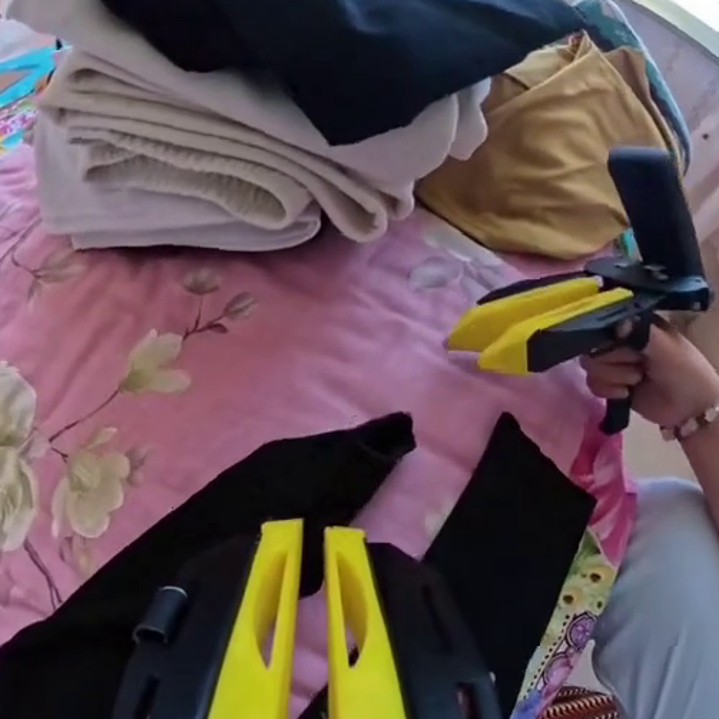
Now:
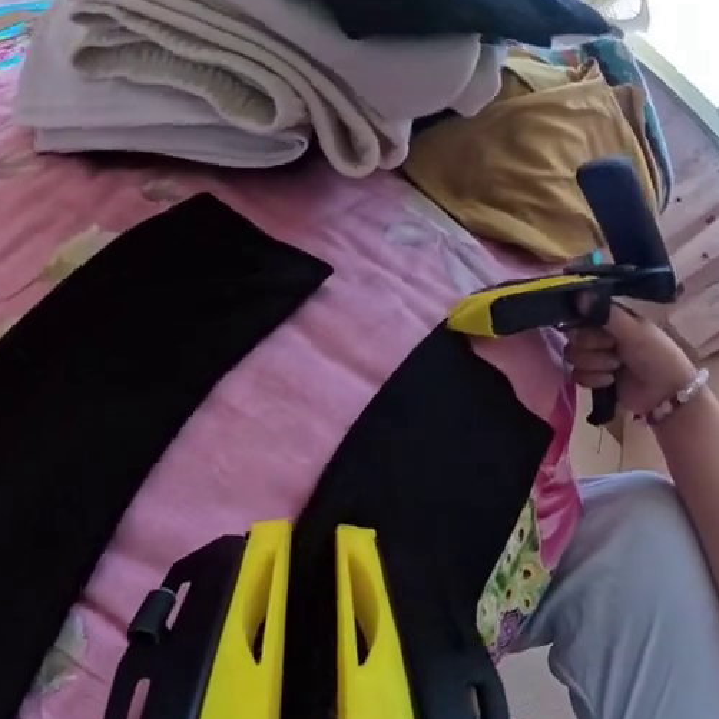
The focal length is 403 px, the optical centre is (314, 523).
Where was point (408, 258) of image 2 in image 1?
[433, 301]
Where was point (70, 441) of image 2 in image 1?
[180, 529]
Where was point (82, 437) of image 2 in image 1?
[188, 525]
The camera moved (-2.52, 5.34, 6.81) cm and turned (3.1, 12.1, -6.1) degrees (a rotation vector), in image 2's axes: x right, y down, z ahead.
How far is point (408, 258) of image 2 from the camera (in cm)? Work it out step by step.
In image 1: (433, 301)
Lens distortion: too large to triangulate
Depth ≈ 32.2 cm
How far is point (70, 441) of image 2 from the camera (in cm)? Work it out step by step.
In image 1: (180, 529)
Lens distortion: too large to triangulate
Depth ≈ 20.8 cm
